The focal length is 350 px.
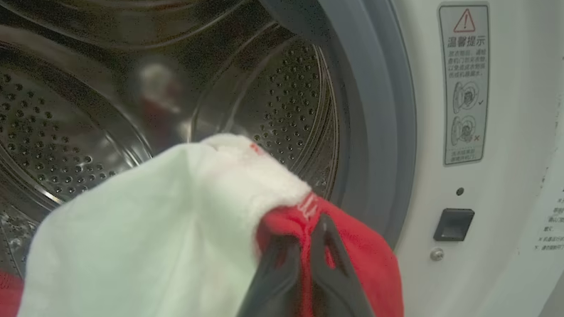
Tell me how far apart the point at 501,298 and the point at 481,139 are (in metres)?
0.114

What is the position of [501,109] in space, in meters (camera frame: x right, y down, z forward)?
(0.120, -0.027, 0.180)

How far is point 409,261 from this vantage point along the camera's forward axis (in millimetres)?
212

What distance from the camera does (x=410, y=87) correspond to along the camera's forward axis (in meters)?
0.164

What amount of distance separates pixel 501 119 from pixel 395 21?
0.087m

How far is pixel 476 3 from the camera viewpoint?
0.509ft

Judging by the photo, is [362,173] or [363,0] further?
[362,173]

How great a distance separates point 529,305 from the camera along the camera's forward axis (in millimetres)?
229

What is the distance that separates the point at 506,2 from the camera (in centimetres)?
15.5

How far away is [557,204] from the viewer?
0.195 metres

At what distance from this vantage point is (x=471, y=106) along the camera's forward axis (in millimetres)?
177

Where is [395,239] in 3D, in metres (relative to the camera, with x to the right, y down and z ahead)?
(0.068, 0.048, 0.200)

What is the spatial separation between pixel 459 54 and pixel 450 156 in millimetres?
55

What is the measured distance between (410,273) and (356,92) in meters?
0.128

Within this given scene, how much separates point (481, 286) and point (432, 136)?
0.383 ft

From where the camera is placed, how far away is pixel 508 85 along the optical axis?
0.570 feet

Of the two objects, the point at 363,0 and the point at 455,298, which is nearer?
the point at 363,0

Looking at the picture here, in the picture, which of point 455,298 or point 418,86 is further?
point 455,298

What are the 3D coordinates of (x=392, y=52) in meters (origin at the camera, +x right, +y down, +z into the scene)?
(0.051, -0.048, 0.154)

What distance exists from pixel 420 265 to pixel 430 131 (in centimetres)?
9.2

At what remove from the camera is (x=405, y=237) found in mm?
204
